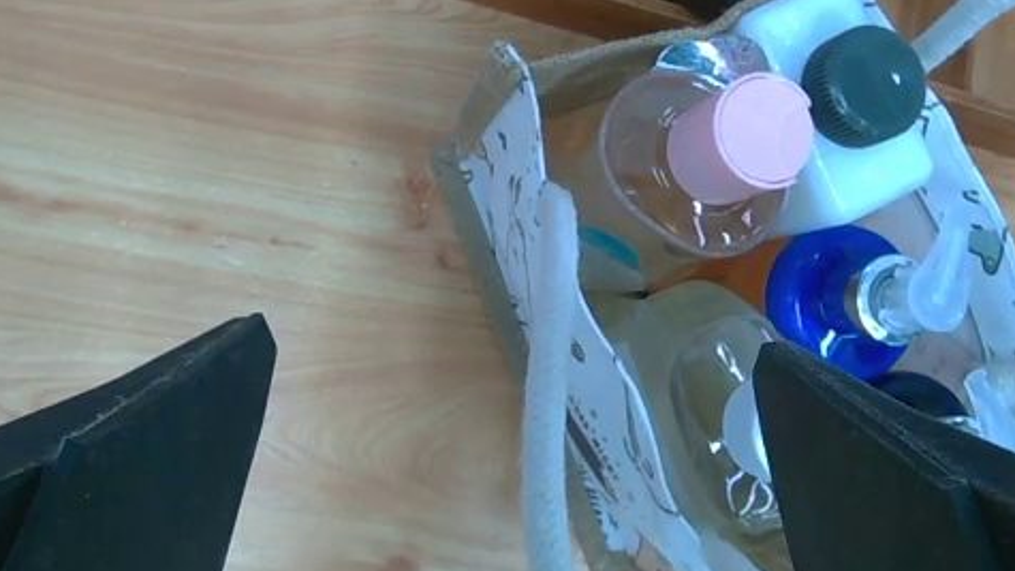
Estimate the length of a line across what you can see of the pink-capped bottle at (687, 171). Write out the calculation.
Real size ≈ 5.9 cm
Edges: (649, 73), (720, 255)
Apparent size = √((720 − 649)² + (255 − 73)²) = 195 px
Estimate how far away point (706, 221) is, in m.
0.247
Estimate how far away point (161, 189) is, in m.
0.371
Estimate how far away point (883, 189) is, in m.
0.263
